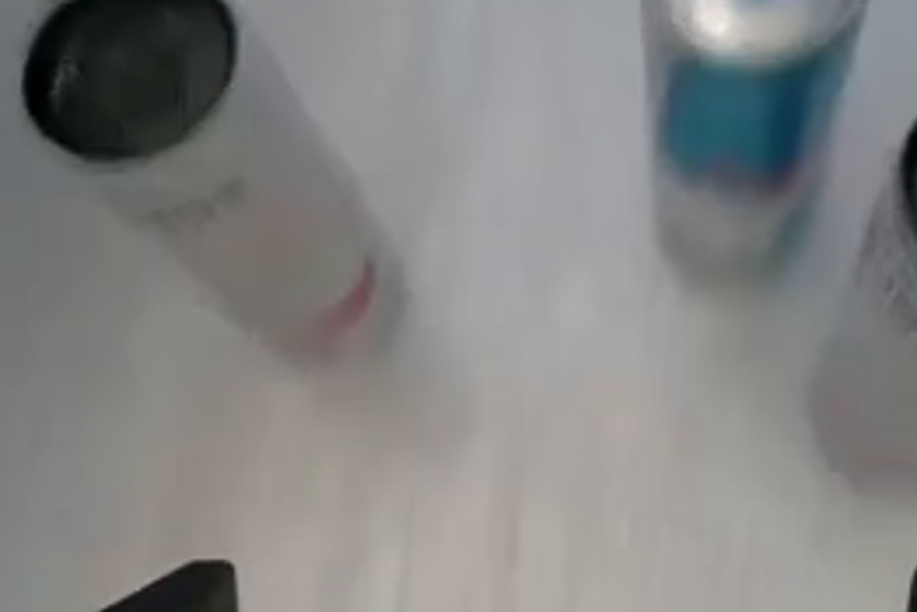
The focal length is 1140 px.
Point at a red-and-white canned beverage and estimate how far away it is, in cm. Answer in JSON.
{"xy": [159, 96], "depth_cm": 25.4}
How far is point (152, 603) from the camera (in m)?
0.092
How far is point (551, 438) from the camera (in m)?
0.380
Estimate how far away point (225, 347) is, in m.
0.411
